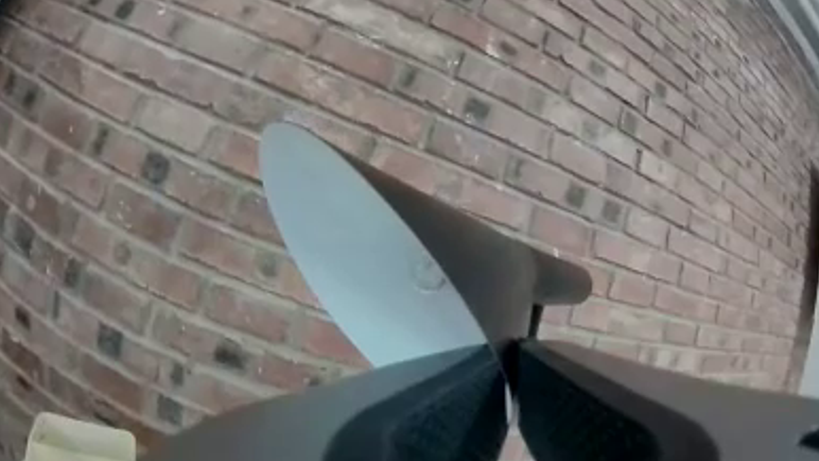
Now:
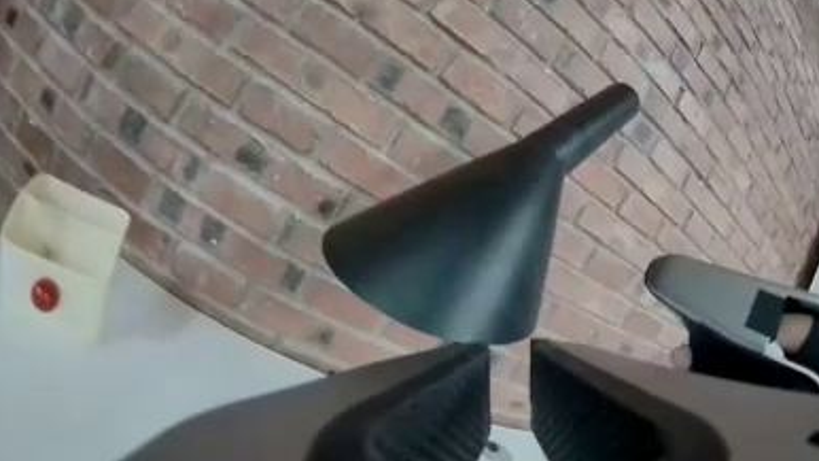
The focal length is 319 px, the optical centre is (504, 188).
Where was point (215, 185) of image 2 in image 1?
[203, 387]
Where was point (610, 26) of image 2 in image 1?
[551, 118]
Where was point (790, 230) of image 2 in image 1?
[783, 232]
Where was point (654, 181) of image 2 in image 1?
[636, 252]
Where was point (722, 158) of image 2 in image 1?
[697, 199]
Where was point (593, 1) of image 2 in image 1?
[527, 99]
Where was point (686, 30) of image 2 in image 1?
[627, 91]
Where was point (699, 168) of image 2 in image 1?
[677, 220]
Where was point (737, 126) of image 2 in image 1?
[703, 162]
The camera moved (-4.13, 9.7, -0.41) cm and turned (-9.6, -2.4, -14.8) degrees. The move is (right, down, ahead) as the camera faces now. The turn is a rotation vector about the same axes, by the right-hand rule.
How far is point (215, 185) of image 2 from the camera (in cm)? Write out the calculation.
In image 1: (203, 387)
Lens distortion: too large to triangulate
Estimated depth ~ 30.8 cm
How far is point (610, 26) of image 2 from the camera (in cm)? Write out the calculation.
In image 1: (551, 118)
Lens distortion: too large to triangulate
Estimated depth ~ 46.9 cm
